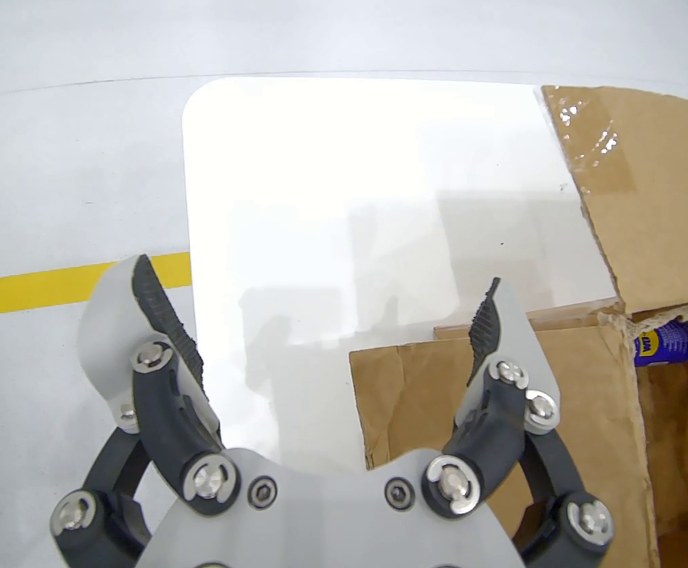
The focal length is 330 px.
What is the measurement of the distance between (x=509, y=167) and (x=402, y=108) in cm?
13.2

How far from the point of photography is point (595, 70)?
4.752 ft

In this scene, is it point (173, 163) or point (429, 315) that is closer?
point (429, 315)

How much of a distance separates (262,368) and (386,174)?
20.9 cm

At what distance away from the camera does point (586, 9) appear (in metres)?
1.557

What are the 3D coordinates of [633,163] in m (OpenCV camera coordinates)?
(0.140, -0.058, 0.152)

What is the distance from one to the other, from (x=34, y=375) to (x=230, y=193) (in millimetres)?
912

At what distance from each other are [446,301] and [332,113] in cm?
21.1

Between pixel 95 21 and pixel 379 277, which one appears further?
pixel 95 21

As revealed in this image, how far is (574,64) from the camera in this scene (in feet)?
4.638

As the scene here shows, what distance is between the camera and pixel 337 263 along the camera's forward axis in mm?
282

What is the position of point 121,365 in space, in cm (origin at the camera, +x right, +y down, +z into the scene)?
(-5.2, 1.9, 7.3)

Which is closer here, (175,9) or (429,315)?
(429,315)

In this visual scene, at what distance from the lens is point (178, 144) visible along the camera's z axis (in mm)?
950

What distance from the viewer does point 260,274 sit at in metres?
0.264

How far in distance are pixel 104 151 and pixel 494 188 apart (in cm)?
109.2

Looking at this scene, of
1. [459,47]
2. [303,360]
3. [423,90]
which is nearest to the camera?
[303,360]

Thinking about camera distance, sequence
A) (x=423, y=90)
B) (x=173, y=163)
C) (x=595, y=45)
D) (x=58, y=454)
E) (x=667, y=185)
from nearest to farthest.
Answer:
(x=667, y=185), (x=423, y=90), (x=58, y=454), (x=173, y=163), (x=595, y=45)

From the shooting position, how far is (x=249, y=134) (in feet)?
0.941

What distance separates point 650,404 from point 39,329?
1.212 metres

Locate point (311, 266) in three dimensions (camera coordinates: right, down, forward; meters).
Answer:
(-0.027, -0.015, 0.276)

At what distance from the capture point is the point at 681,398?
315mm

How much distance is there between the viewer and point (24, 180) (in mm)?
848
